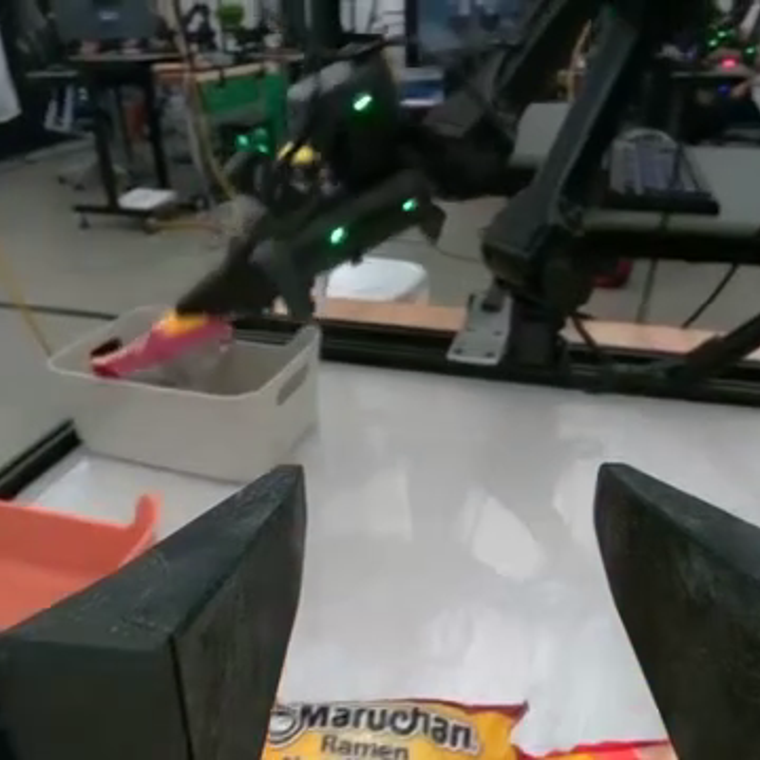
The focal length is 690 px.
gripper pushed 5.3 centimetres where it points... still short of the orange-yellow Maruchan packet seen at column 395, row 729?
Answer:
Yes
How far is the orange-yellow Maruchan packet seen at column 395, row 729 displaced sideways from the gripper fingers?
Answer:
Left by 1.0 centimetres
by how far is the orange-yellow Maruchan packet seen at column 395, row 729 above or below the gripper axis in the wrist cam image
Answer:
Down by 18.7 centimetres
